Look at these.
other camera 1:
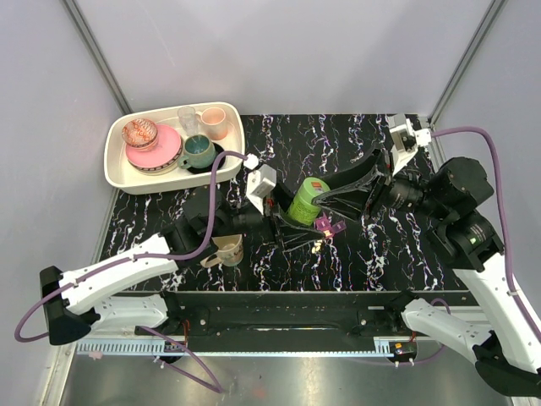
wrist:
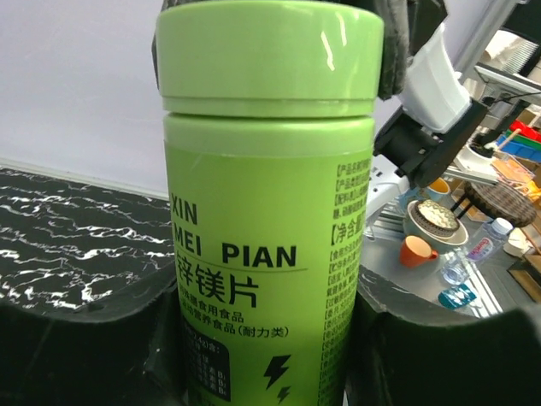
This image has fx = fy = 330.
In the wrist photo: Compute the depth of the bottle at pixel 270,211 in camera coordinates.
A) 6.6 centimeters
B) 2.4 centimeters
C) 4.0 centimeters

A)

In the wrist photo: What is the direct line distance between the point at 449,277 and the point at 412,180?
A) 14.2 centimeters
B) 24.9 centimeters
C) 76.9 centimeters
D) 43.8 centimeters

D)

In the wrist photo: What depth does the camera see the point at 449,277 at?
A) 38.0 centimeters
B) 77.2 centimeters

B)

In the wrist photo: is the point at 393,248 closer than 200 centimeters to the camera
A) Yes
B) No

A)

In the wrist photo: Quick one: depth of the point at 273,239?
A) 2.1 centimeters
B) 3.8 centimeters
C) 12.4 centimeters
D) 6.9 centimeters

D)

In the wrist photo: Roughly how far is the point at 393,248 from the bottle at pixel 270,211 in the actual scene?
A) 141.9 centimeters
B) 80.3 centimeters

B)

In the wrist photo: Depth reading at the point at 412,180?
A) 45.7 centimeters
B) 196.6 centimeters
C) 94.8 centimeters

A)

